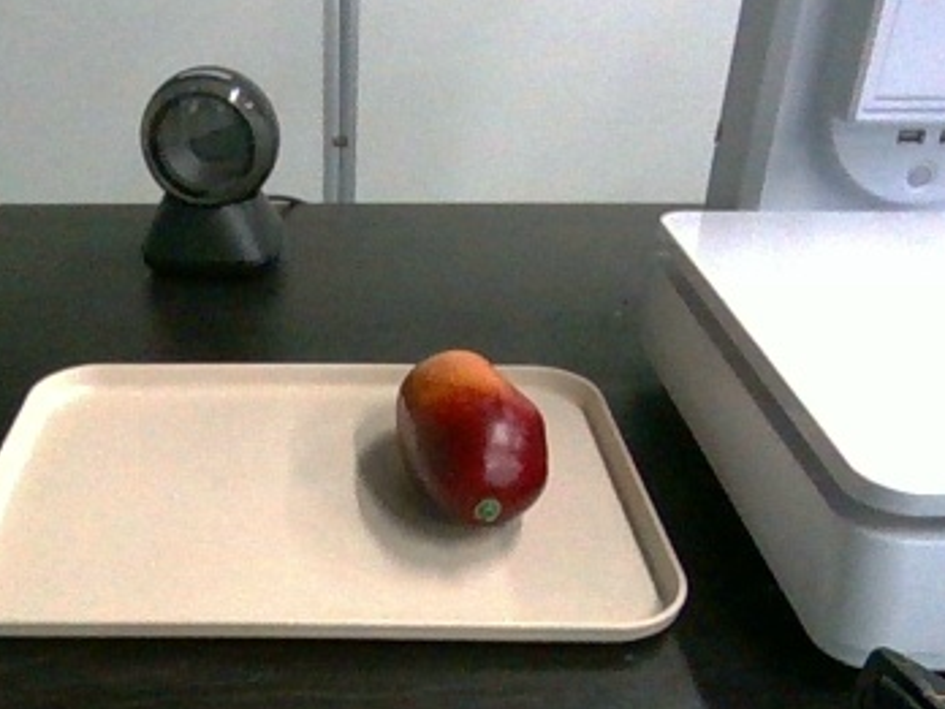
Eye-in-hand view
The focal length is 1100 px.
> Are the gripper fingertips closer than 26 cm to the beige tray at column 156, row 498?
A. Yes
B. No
B. No
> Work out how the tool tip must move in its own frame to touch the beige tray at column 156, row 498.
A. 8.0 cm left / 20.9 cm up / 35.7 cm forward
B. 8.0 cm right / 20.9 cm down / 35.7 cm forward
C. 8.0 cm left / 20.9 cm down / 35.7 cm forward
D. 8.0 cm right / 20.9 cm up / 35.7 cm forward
C. 8.0 cm left / 20.9 cm down / 35.7 cm forward
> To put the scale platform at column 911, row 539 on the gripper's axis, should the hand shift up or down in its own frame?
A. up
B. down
B. down
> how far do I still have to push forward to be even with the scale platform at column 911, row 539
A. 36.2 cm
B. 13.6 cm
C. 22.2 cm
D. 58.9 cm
C. 22.2 cm
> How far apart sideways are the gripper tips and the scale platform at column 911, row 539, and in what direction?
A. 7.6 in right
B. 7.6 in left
A. 7.6 in right
